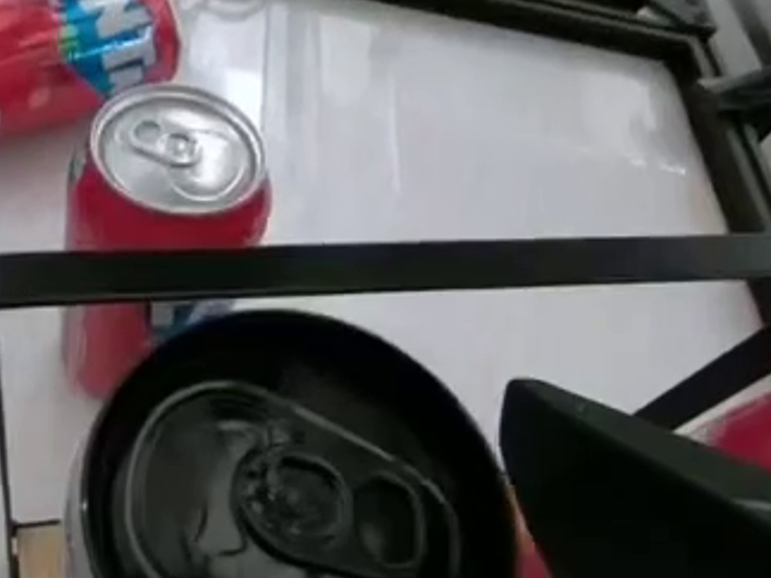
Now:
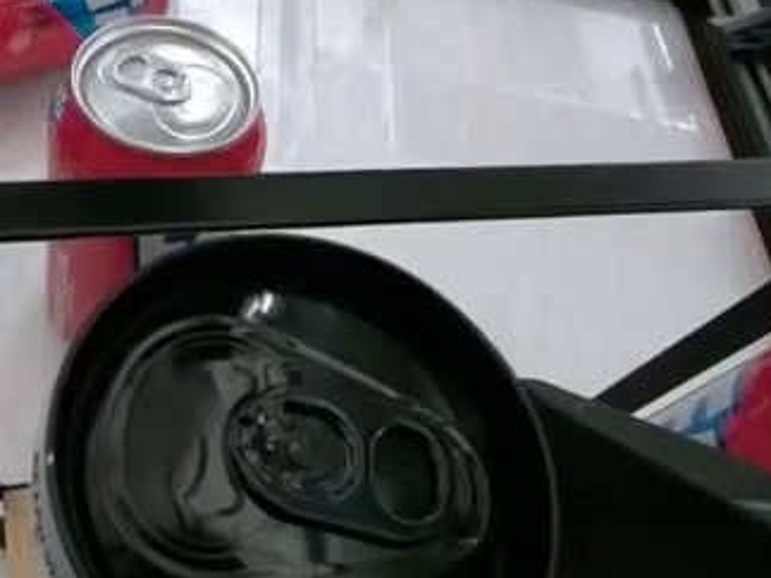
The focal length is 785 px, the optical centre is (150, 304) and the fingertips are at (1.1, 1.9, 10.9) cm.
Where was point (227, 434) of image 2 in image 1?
[234, 485]
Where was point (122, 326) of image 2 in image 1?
[144, 389]
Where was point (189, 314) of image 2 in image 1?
[203, 379]
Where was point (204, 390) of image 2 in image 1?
[214, 446]
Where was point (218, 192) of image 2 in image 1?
[228, 263]
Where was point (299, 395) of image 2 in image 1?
[297, 452]
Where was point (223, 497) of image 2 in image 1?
[229, 541]
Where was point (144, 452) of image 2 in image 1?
[160, 499]
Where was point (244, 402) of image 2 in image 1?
[249, 457]
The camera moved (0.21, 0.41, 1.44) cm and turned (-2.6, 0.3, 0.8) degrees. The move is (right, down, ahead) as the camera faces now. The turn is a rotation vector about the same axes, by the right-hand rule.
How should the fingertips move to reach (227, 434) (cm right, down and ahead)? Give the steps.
Same point in image 1: (234, 485)
Lens distortion: small
With the camera's turn undone = (234, 485) rotated by (2.6, -0.3, -0.8) degrees = (231, 447)
Shift in y = 447 - 434 = 13 px
Pixels from centre = 447 - 304 = 143 px
Depth = (focal length * move down - pixels from centre * move ahead) / shift = (785 * 0.41 - 143 * 1.44) / 13 = (321.85 - 205.92) / 13 = 115.93 / 13 = 8.9 cm
Right of the camera = (x - centre x) * depth / focal length = (227 - 150) * 8.9 / 785 = 0.9 cm
Down from the camera = (y - centre y) * depth / focal length = (434 - 304) * 8.9 / 785 = 1.5 cm
From the fingertips = (right, down, depth) - fingertips = (0.9, 1.5, 8.9) - (1.1, 1.9, 10.9) = (-0.2, -0.4, -2.0) cm
Would the fingertips close on that exact spot? maybe
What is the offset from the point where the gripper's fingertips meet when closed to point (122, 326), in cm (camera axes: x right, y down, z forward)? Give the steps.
Same point in image 1: (144, 389)
Lens distortion: small
With the camera's turn undone = (144, 389) rotated by (2.6, -0.3, -0.8) degrees = (141, 353)
Shift in y = 353 - 326 = 27 px
Pixels from centre = 353 - 304 = 49 px
Depth = (focal length * move down - pixels from centre * move ahead) / shift = (785 * 0.41 - 49 * 1.44) / 27 = (321.85 - 70.56) / 27 = 251.29 / 27 = 9.3 cm
Right of the camera = (x - centre x) * depth / focal length = (122 - 150) * 9.3 / 785 = -0.3 cm
Down from the camera = (y - centre y) * depth / focal length = (326 - 304) * 9.3 / 785 = 0.3 cm
From the fingertips = (right, down, depth) - fingertips = (-0.3, 0.3, 9.3) - (1.1, 1.9, 10.9) = (-1.4, -1.6, -1.6) cm
Would the fingertips close on that exact spot? no
